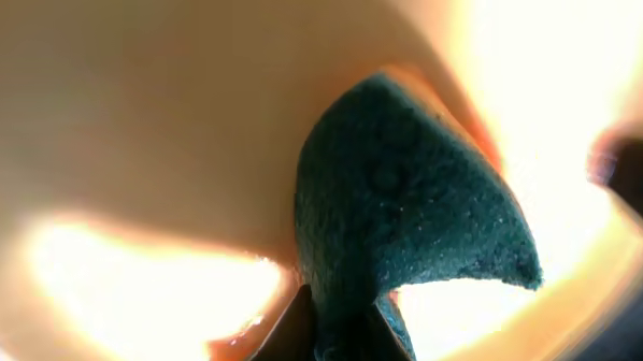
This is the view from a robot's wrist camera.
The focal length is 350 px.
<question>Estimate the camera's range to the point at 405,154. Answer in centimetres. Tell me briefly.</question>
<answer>The camera is separated from the point at 405,154 by 11.4 centimetres.</answer>
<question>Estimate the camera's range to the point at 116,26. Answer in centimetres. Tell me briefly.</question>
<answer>The camera is separated from the point at 116,26 by 7.2 centimetres.</answer>
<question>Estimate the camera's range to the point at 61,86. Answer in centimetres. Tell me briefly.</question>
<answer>The camera is separated from the point at 61,86 by 7.5 centimetres.</answer>
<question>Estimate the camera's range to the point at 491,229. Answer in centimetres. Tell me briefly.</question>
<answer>The camera is separated from the point at 491,229 by 13.3 centimetres.</answer>
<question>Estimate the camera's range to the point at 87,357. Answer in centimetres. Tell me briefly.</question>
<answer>The camera is separated from the point at 87,357 by 10.7 centimetres.</answer>
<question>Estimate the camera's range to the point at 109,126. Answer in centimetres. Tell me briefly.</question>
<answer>The camera is separated from the point at 109,126 by 8.0 centimetres.</answer>
